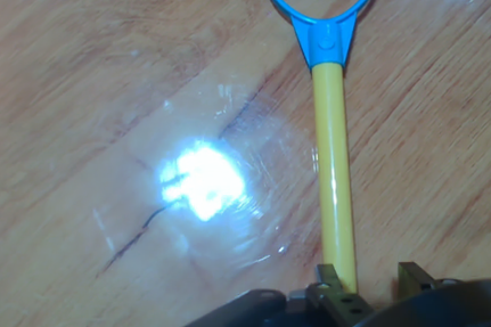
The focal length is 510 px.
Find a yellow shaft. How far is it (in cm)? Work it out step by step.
Position in the image: (335, 190)
Endpoints: (319, 179), (348, 177)
Size in the image = √((348 - 319)² + (179 - 177)²) = 29 px
True size ≈ 1.8 cm
Distance from the camera = focal length · true size / size in the image = 510 · 1.8 / 29 = 31.7 cm
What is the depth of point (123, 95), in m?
0.337
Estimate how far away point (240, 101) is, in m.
0.337
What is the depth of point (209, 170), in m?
0.331
